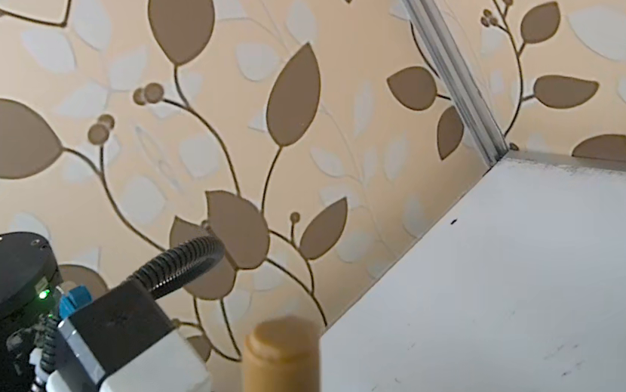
Between the spot at pixel (224, 13) and the spot at pixel (428, 139), the more distant from the lens is the spot at pixel (428, 139).
Comparing the spot at pixel (421, 5) and the spot at pixel (462, 378), the smaller distance from the camera belongs to the spot at pixel (462, 378).
Of the spot at pixel (191, 307) and the spot at pixel (615, 65), the one farther from the camera is the spot at pixel (191, 307).
The spot at pixel (164, 87) lies at roughly 69.6 cm from the camera.
Going straight from the spot at pixel (462, 378) to the spot at pixel (191, 307) covers 38.9 cm.
